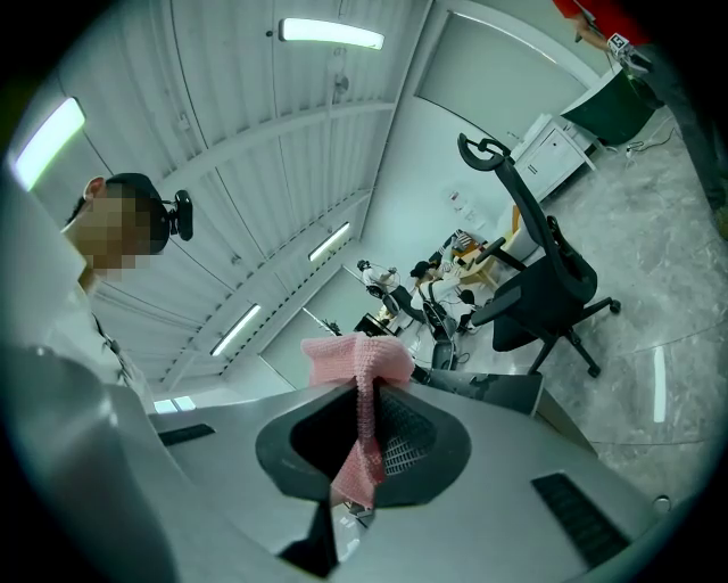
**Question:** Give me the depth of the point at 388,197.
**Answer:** roughly 3.60 m

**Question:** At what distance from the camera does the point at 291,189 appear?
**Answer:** roughly 2.04 m

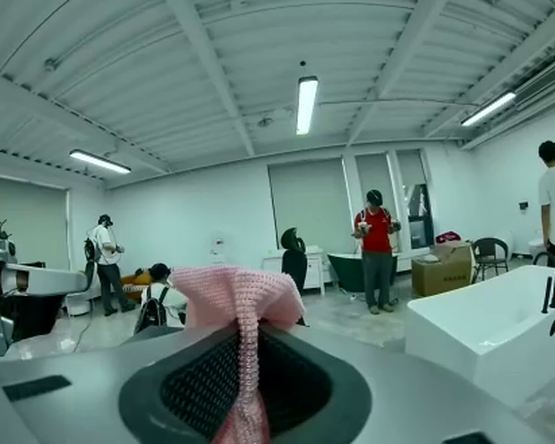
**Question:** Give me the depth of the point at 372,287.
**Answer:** roughly 2.43 m

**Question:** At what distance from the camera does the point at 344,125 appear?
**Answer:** roughly 3.45 m

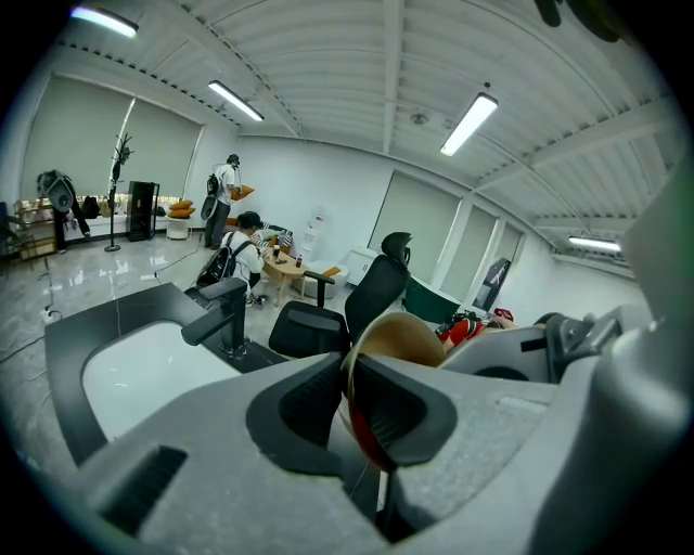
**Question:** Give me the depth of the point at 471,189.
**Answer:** roughly 2.59 m

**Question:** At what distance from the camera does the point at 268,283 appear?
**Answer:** roughly 2.22 m

